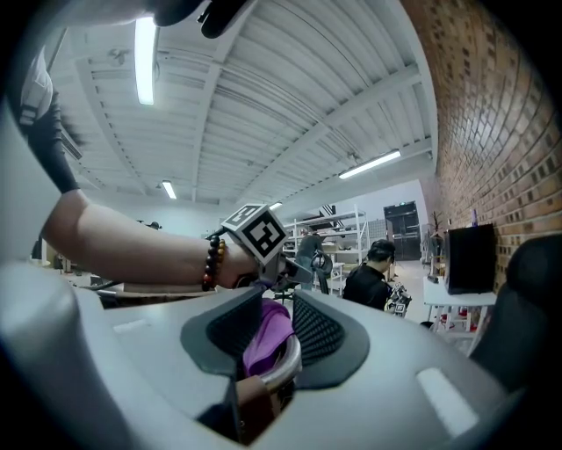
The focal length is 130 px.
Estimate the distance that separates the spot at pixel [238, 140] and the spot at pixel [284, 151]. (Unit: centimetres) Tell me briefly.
About 103 centimeters apart.
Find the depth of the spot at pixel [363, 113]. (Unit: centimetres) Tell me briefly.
Maybe 179 centimeters.
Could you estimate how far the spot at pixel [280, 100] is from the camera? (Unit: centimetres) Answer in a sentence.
I'd say 170 centimeters.
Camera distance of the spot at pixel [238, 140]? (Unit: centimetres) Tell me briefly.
Roughly 240 centimeters from the viewpoint.
